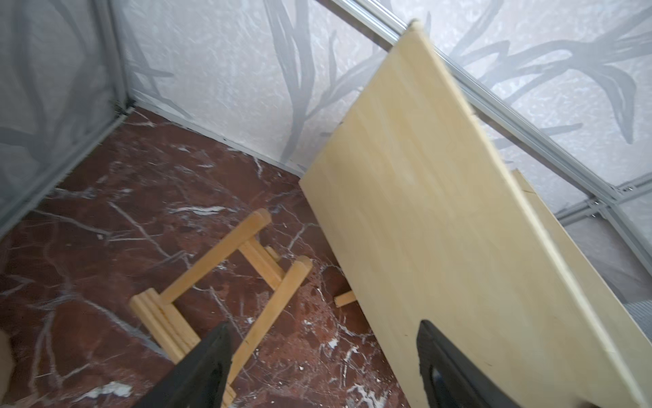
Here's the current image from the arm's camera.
In this photo, does the point at (x=505, y=229) lie less than 0.1 m from the point the shot was taken from? -> nope
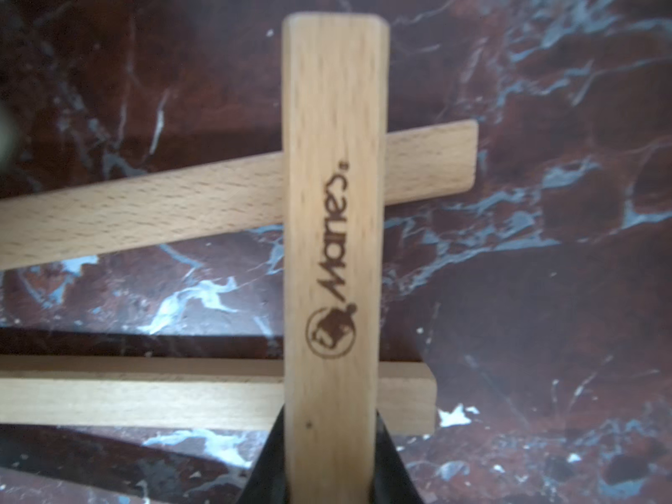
In this photo, does the point at (x=427, y=275) lie less than 0.06 m from the point the shot was taken from? -> nope
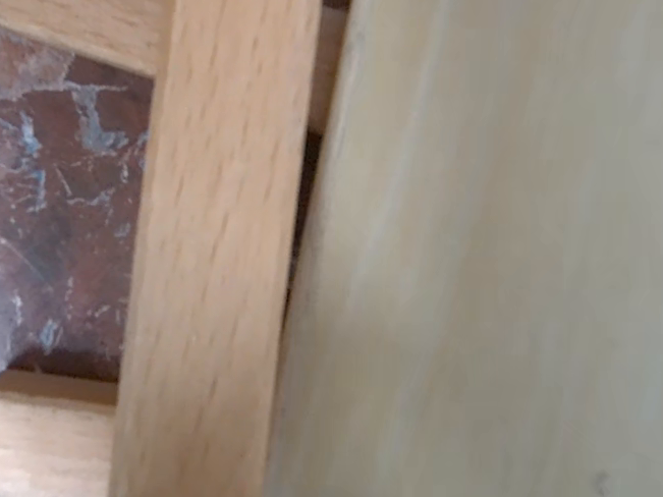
In this photo, does the point at (x=161, y=117) lie less than 0.1 m from the point the shot was taken from? -> yep
